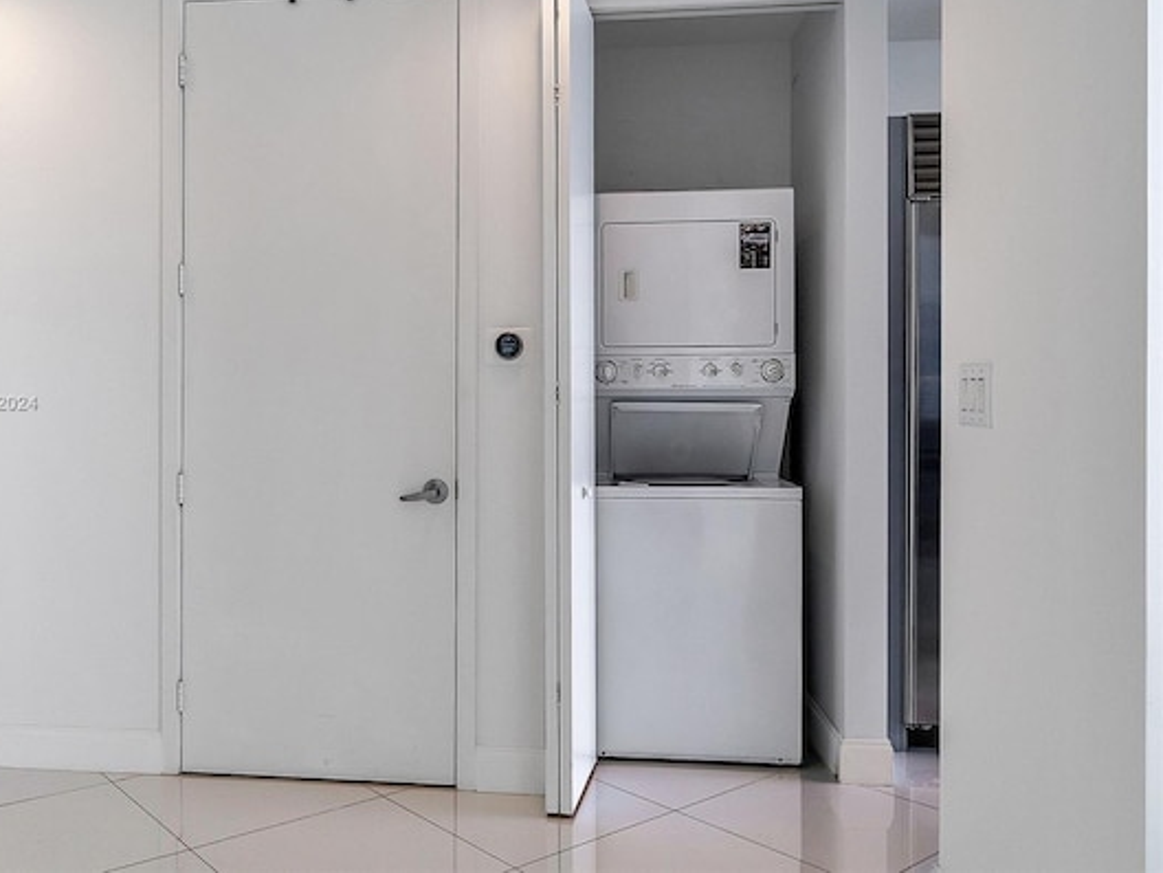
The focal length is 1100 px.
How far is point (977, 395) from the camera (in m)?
2.008
